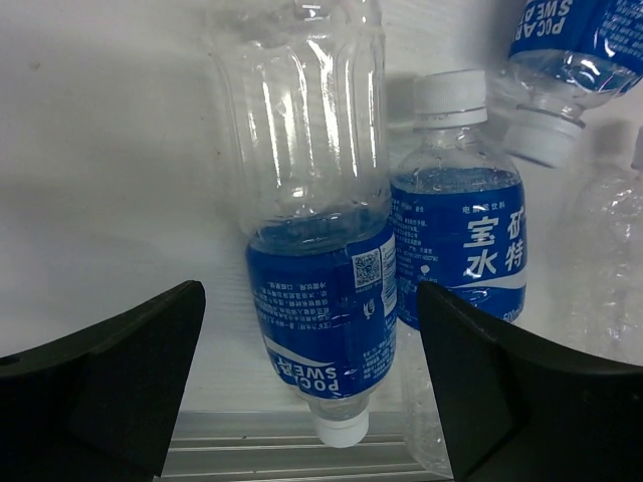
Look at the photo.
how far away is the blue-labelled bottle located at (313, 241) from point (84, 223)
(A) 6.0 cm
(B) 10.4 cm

B

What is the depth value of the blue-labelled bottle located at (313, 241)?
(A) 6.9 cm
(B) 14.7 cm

B

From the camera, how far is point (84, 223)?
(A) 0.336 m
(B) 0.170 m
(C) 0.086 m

B

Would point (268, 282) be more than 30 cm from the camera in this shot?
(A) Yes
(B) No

B

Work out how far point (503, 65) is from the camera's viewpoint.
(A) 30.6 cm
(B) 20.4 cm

B

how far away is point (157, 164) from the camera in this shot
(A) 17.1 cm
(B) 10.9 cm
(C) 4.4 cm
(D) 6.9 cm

A

